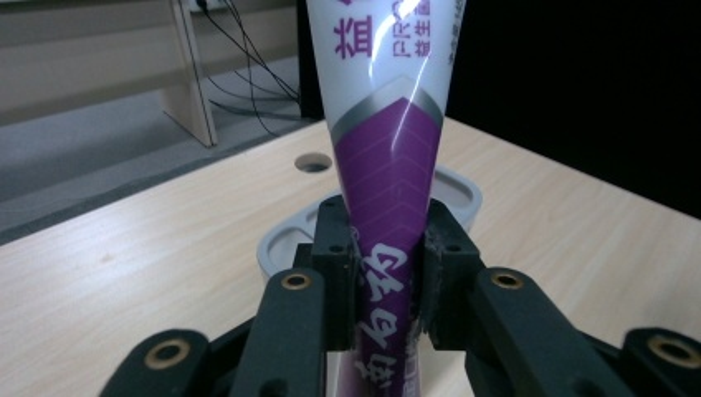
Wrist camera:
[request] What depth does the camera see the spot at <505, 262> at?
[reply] 349 millimeters
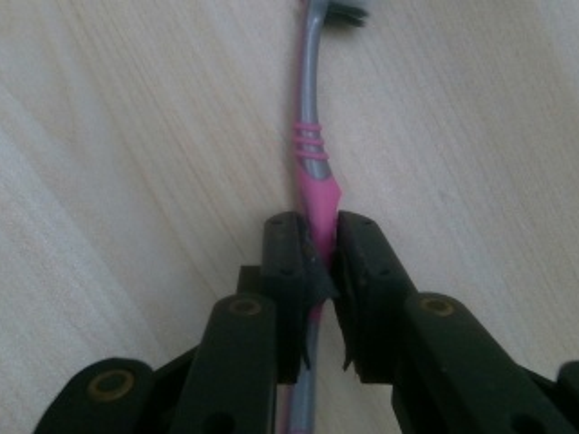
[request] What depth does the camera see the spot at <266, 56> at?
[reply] 107 millimeters
